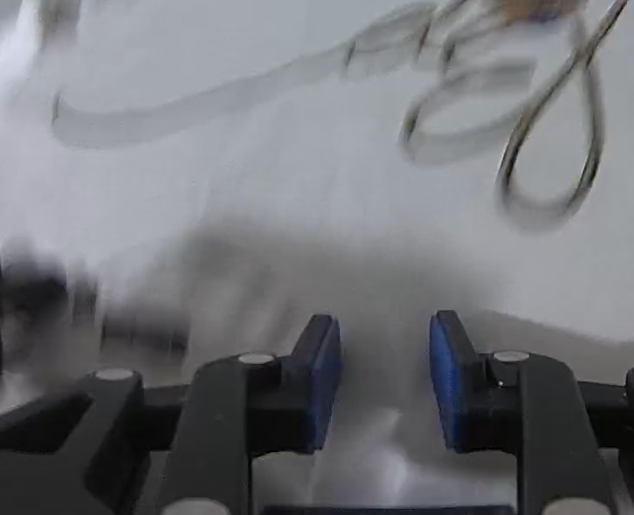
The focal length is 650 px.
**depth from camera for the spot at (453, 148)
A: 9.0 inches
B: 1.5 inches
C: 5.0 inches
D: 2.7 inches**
A

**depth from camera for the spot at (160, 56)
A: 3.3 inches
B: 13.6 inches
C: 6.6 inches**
B

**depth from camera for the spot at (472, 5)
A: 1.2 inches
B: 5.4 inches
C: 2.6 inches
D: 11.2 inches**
D

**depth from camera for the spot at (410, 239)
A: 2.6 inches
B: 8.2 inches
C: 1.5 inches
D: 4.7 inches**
B

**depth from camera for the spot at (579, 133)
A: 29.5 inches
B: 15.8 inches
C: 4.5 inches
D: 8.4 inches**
D

